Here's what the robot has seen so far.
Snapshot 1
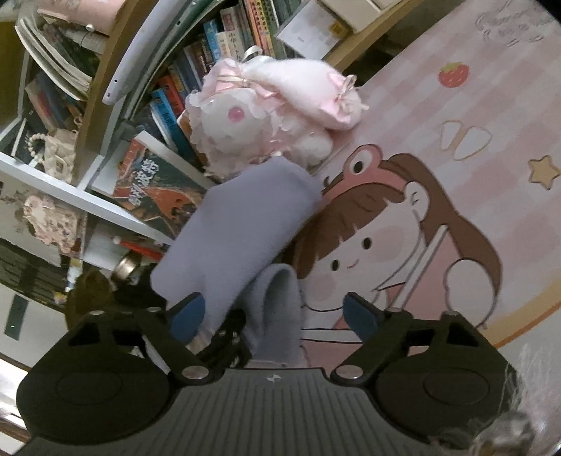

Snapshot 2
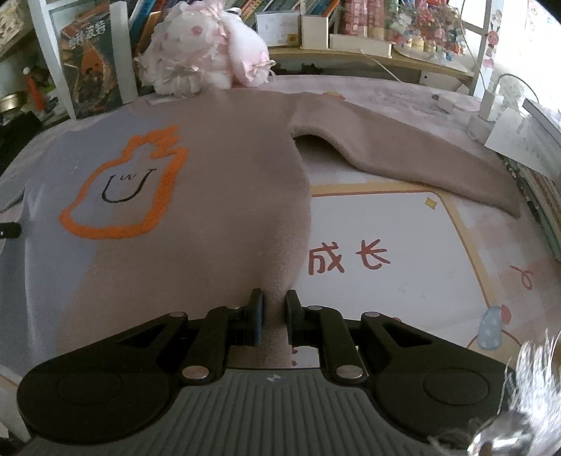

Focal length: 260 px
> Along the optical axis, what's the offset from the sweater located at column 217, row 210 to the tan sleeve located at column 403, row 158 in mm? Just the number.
37
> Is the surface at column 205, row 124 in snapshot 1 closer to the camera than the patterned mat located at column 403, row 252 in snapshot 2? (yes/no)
no
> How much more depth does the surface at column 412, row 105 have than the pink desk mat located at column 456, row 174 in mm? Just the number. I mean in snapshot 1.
56
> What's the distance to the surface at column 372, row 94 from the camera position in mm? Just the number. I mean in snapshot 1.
271
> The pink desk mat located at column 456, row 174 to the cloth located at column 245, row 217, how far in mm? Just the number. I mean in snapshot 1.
193
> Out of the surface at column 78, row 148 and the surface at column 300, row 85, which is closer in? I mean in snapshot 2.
surface at column 78, row 148
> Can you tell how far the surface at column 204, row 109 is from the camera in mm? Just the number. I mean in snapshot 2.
333
